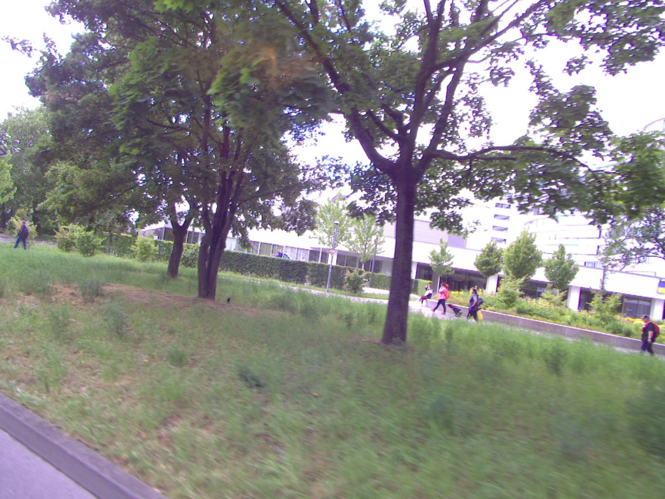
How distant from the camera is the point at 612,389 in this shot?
22.5 ft

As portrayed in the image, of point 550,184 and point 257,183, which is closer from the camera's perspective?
point 550,184

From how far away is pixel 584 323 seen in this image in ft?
65.6

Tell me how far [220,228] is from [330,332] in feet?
14.0

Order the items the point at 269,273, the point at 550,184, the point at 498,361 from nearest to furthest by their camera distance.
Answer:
the point at 550,184 → the point at 498,361 → the point at 269,273

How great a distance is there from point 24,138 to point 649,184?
4533 centimetres

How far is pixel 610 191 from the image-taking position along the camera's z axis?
8343mm

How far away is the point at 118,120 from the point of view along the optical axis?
22.2 ft

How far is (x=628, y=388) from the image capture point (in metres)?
7.29

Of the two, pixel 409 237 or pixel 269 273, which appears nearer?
pixel 409 237

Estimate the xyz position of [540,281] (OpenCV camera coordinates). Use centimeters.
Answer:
(2595, 388, 5170)

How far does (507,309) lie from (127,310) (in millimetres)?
19391

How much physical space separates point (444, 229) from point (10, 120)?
41.8m

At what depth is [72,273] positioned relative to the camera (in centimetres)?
1117

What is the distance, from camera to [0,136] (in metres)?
37.7

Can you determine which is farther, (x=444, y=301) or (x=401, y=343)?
(x=444, y=301)

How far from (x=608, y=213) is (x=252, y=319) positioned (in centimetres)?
774

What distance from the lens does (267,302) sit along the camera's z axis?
38.7 feet

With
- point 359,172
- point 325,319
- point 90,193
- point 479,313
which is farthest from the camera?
point 479,313

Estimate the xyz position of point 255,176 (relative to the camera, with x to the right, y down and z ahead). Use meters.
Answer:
(-1.84, -1.67, 9.75)

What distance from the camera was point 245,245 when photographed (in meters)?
17.5

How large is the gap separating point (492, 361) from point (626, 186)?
4619mm

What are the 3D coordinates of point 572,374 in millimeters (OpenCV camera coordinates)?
(4324, 2172, 7422)
